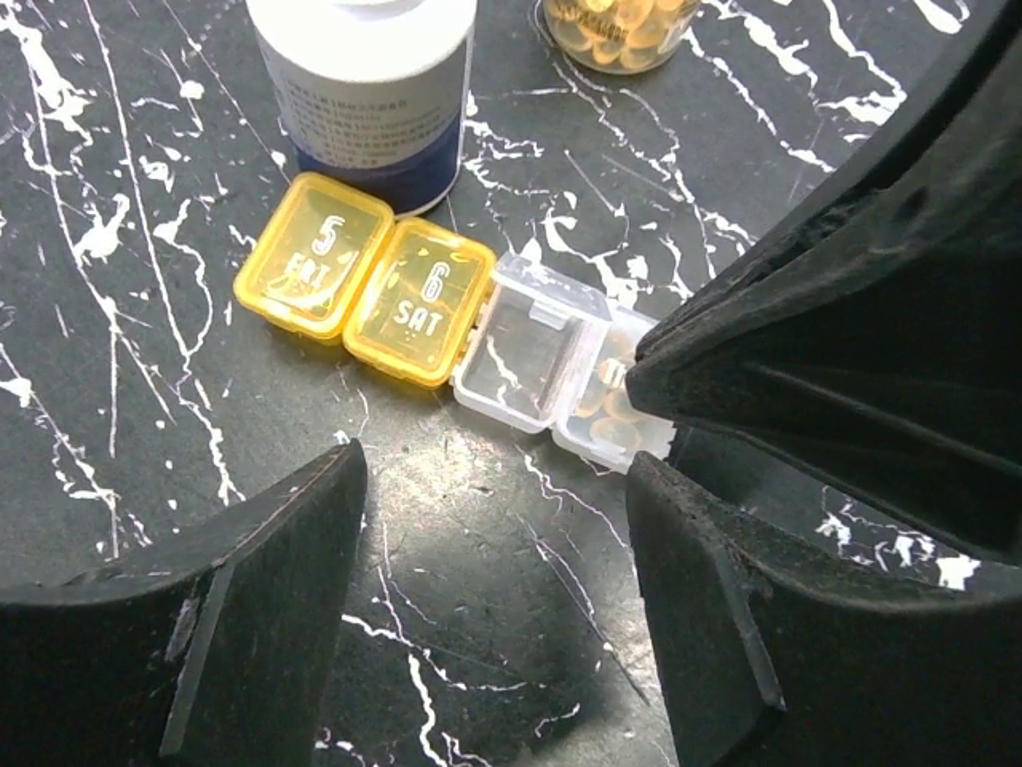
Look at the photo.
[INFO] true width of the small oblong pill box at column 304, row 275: 1 in
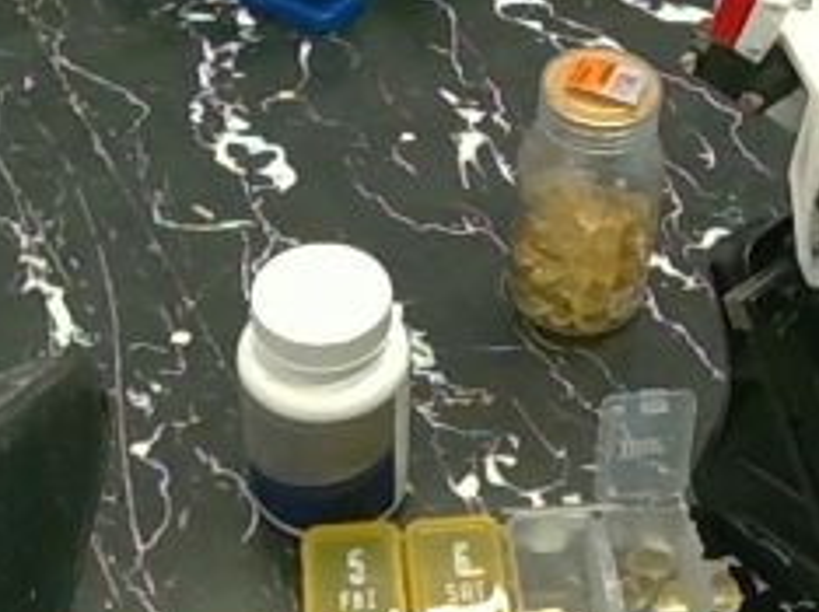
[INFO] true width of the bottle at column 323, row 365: 2 in
